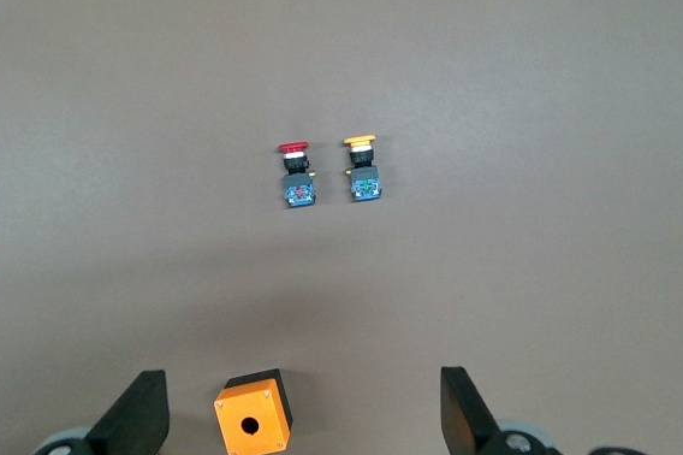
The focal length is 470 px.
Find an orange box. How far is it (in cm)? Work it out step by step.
Position in the image: (253, 414)
Endpoints: (219, 425), (286, 409)
Size in pixels = √((286 − 219)² + (425 − 409)²) = 69 px
Real size ≈ 8.1 cm
Distance = focal length × real size ÷ size in pixels = 470 × 8.1 ÷ 69 = 55.2 cm
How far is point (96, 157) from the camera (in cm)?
60.3
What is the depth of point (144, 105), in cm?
59.5
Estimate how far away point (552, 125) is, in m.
0.569
